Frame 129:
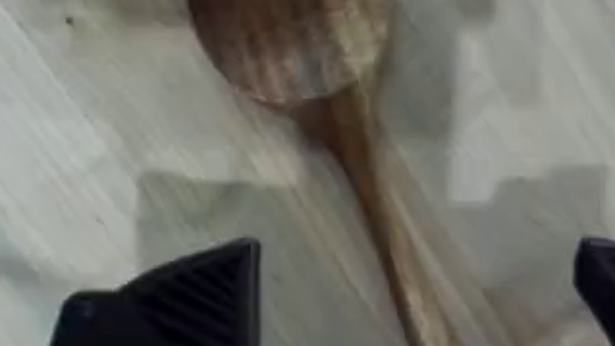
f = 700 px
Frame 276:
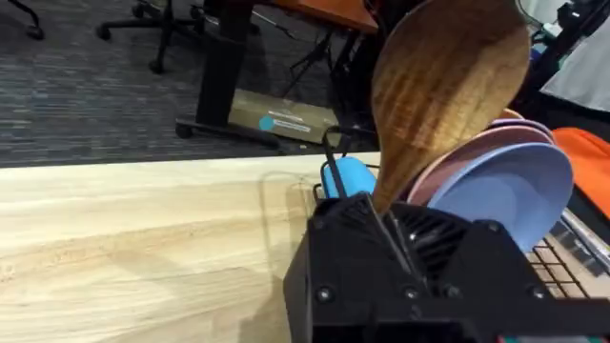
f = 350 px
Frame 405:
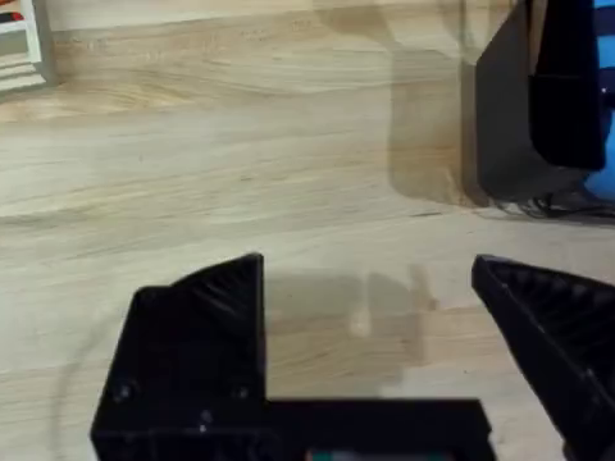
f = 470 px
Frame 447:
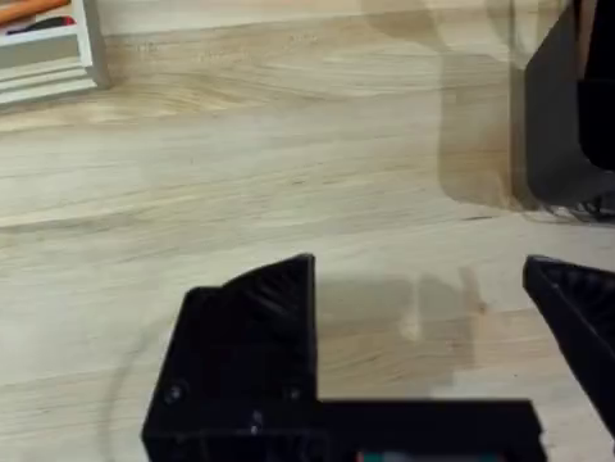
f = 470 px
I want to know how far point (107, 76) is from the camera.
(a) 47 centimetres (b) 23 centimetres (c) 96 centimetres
a
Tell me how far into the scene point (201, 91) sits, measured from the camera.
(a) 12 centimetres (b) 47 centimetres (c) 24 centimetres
b
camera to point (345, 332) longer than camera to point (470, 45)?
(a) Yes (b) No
b
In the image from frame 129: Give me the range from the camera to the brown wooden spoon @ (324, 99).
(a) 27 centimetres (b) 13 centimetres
a
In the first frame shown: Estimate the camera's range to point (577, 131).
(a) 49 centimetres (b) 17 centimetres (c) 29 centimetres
c
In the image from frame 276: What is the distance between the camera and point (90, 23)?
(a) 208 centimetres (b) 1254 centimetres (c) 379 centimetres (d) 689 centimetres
a
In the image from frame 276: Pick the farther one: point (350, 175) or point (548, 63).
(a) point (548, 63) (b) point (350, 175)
a
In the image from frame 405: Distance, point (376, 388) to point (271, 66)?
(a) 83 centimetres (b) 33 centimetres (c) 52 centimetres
b
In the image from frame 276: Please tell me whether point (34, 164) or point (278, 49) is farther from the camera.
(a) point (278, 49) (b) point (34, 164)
a
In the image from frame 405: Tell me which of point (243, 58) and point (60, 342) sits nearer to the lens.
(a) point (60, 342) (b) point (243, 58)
a
